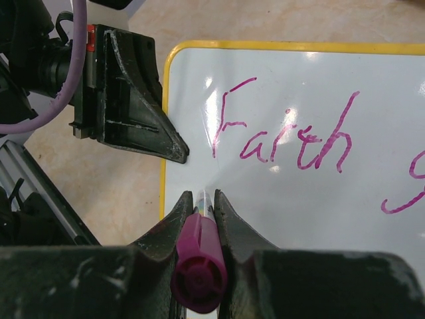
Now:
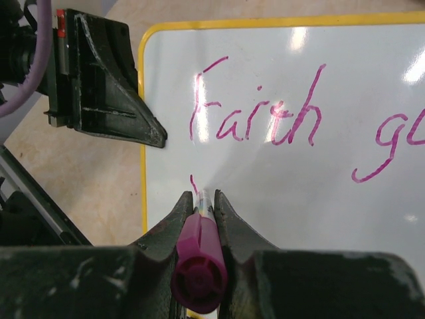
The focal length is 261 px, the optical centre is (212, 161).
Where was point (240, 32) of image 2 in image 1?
[271, 54]
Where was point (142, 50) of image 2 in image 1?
[168, 66]
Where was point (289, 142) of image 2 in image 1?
[316, 167]
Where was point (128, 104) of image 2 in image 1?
[151, 118]
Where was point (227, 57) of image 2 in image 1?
[255, 78]
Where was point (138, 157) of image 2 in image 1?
[156, 167]
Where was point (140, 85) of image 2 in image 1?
[164, 100]
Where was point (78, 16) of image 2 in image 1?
[108, 32]
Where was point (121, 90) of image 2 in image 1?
[145, 104]
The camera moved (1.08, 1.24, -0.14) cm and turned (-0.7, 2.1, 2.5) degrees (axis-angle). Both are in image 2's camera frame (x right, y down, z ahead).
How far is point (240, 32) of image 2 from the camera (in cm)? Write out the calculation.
Match in image 1: (271, 54)
Lens distortion: small
Without the rotation = (271, 54) rotated by (0.7, -2.1, -2.5) degrees = (257, 49)
Shift in x = 257 - 240 = 17 px
Pixels from centre = 257 - 212 = 45 px
Depth = (focal length · move right - pixels from centre · move ahead) / shift = (261 · 1.08 - 45 · (-0.14)) / 17 = (281.88 - (-6.3)) / 17 = 288.18 / 17 = 17.0 cm
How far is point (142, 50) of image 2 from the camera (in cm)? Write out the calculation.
Match in image 1: (168, 66)
Lens distortion: small
Without the rotation = (168, 66) rotated by (0.7, -2.1, -2.5) degrees = (154, 64)
Shift in y = 64 - 50 = 14 px
Pixels from centre = 64 - 161 = -97 px
Depth = (focal length · move down - pixels from centre · move ahead) / shift = (261 · 1.24 - (-97) · (-0.14)) / 14 = (323.64 - 13.58) / 14 = 310.06 / 14 = 22.1 cm
